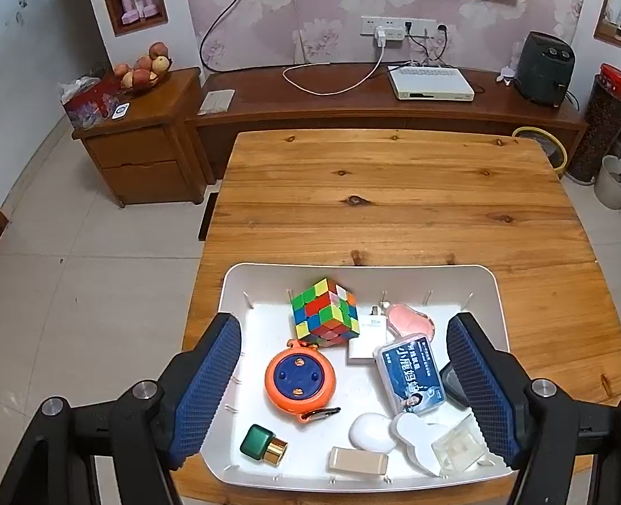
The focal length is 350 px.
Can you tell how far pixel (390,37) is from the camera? 126 cm
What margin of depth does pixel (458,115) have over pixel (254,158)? 54 cm
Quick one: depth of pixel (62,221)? 150 cm
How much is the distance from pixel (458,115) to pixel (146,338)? 142 cm
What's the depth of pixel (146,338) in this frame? 113 cm
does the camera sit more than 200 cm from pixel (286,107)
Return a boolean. False
